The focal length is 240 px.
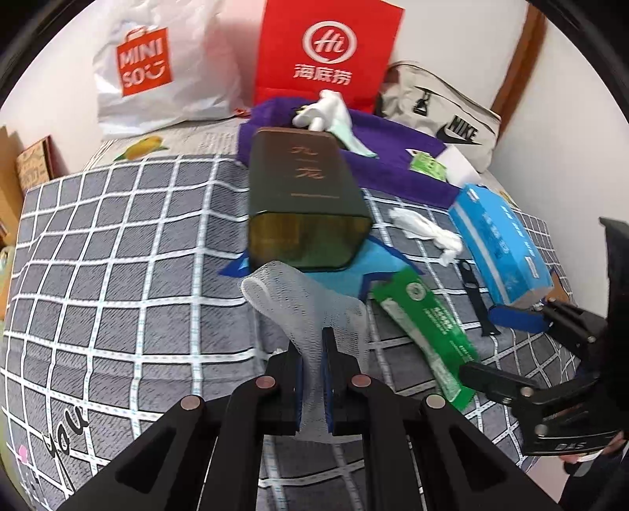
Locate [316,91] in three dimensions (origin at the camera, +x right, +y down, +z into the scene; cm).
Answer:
(1.0, -31.9, 33.6)

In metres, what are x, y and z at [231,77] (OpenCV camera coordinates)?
(-0.125, -0.312, 0.276)

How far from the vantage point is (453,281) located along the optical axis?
215 millimetres

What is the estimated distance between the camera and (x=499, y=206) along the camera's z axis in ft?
0.733

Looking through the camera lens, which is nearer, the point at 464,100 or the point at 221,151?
the point at 221,151

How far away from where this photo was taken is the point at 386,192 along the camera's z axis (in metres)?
0.267

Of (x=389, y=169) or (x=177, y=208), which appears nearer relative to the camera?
(x=177, y=208)

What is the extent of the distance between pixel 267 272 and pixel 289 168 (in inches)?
3.29

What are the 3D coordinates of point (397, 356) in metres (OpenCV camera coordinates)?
(0.062, 0.059, 0.156)

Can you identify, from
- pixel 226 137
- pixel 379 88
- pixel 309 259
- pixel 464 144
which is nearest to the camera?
pixel 309 259

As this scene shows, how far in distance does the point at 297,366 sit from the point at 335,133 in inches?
10.39

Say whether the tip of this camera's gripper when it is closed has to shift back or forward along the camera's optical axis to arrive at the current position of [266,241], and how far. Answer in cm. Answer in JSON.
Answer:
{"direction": "forward", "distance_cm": 2.1}

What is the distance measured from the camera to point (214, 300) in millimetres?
152

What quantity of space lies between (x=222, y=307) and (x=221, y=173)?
14.0 cm

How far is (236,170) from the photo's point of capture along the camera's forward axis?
0.736 feet

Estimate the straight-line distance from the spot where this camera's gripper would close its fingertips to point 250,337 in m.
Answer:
0.039

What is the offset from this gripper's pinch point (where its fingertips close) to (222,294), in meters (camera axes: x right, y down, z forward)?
(-0.059, -0.020, 0.026)

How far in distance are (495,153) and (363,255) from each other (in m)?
0.778

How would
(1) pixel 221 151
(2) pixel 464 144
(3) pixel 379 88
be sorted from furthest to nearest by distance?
(2) pixel 464 144 > (3) pixel 379 88 > (1) pixel 221 151

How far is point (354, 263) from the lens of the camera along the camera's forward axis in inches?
7.89

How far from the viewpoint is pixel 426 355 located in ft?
0.520

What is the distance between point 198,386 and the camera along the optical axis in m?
0.119

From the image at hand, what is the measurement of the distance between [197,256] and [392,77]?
0.508m

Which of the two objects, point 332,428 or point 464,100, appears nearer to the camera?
point 332,428

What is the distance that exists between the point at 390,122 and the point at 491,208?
26.4 cm

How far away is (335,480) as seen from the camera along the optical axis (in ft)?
0.328

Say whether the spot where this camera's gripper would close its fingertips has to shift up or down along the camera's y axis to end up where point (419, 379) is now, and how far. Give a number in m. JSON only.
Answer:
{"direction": "down", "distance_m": 0.041}
